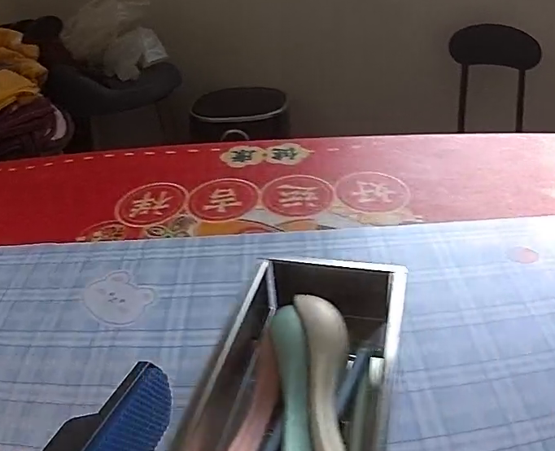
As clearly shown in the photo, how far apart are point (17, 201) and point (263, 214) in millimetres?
289

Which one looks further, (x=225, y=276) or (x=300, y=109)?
(x=300, y=109)

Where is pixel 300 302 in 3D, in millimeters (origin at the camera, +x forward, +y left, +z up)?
(299, -13, -46)

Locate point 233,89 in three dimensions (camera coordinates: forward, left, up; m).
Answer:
(1.238, 0.117, 0.342)

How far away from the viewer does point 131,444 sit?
9.3 centimetres

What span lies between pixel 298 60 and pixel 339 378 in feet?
3.556

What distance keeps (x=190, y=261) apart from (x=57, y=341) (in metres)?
0.126

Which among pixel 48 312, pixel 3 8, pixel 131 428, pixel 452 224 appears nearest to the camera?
pixel 131 428

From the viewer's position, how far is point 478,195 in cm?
46.2

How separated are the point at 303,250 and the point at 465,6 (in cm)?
105.2

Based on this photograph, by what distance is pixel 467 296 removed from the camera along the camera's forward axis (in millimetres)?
340

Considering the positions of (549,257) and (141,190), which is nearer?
(549,257)

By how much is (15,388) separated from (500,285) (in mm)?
353

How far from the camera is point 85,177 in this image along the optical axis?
1.793ft

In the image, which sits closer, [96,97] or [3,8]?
[96,97]

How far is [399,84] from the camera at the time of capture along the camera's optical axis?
1.257 meters

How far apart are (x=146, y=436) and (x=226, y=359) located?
16.2cm

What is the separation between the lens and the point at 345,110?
129.5 centimetres

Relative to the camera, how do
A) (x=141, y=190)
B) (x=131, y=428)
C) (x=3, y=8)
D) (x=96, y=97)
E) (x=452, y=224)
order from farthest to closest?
(x=3, y=8) → (x=96, y=97) → (x=141, y=190) → (x=452, y=224) → (x=131, y=428)

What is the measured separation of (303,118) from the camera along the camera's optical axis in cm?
130.3

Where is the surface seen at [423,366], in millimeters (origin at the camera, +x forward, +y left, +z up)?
(288, -87, -87)

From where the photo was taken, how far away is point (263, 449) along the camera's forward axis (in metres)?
0.239

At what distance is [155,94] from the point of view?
1.042 meters
